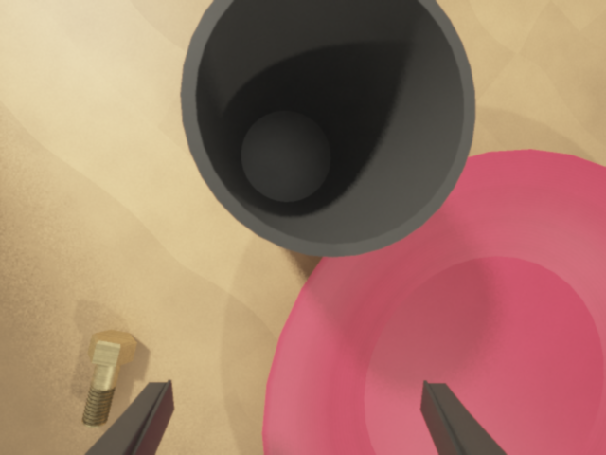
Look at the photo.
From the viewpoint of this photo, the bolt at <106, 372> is 15.3cm away.
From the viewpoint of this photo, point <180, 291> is 16.8cm away.
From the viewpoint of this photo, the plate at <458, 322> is 18.8cm away.
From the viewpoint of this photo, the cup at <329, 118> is 15.7cm away.
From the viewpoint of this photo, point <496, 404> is 19.4cm away.
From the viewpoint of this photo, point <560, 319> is 19.8cm away.
